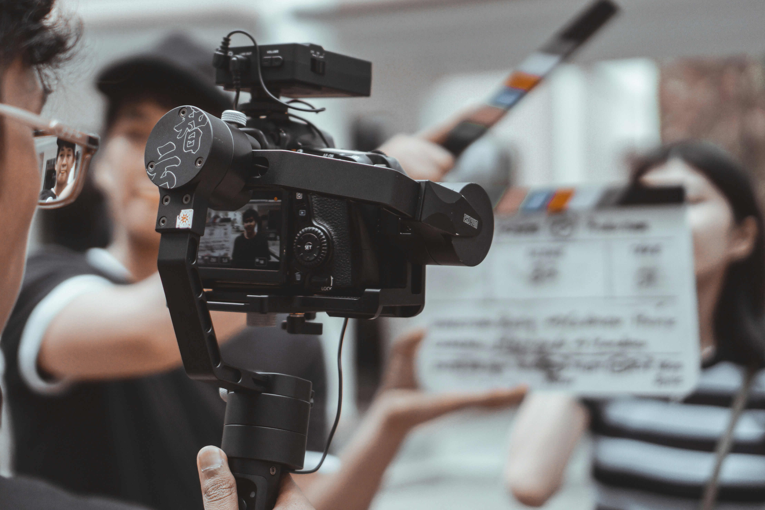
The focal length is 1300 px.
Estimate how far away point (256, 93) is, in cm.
97.0
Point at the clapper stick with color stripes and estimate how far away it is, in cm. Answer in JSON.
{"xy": [531, 73], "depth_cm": 123.3}
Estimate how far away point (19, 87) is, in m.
0.988
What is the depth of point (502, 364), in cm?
144.9
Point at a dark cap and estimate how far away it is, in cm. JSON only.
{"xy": [167, 75], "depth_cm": 151.5}
